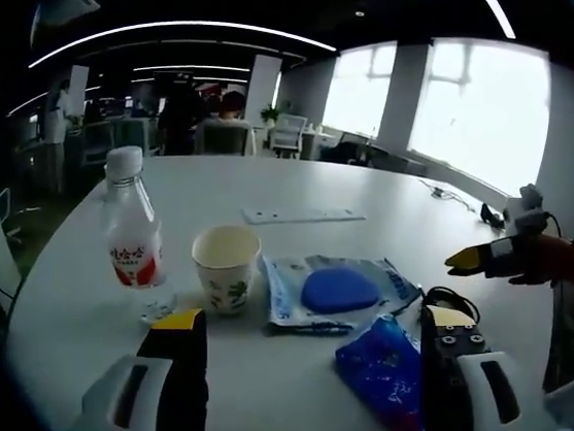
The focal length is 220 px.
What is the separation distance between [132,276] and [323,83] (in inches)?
198.72

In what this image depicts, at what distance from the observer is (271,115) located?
328.3cm

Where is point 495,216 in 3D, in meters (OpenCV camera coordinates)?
(1.054, -0.003, 0.731)

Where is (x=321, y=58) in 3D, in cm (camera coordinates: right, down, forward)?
(70.2, -369.5, 411.0)

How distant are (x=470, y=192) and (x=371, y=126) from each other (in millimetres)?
1925

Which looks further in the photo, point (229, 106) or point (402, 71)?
point (402, 71)

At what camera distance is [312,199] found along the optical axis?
57.9 cm

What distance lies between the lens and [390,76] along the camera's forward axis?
2.595 metres

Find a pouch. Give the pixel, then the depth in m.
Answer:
[337,290], 0.265 m

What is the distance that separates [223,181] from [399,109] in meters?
2.922

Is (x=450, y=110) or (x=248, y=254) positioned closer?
(x=248, y=254)

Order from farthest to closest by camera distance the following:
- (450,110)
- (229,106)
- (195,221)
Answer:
(450,110), (229,106), (195,221)

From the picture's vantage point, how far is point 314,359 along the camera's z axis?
0.603 feet

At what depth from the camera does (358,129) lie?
3.360 metres

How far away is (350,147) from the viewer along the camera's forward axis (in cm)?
256.8

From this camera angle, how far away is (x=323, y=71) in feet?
13.407

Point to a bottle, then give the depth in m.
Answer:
(131, 233), 0.137 m

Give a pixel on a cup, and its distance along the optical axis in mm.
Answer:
(226,267), 179 mm

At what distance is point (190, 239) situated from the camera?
335 millimetres

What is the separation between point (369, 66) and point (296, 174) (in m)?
3.532

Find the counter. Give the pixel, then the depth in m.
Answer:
(368,187), 0.808 m
